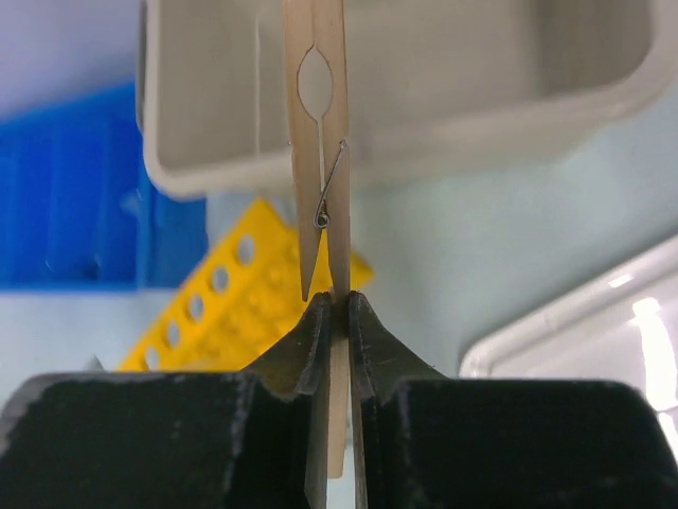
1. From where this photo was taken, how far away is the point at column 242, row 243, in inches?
Approximately 12.1 in
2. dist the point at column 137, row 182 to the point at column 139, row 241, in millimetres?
Approximately 127 mm
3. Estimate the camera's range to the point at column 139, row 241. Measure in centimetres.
Approximately 35.5 cm
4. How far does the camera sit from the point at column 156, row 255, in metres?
Approximately 0.366 m
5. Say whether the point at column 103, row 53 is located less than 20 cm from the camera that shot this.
No
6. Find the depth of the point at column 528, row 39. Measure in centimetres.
Approximately 31.2 cm
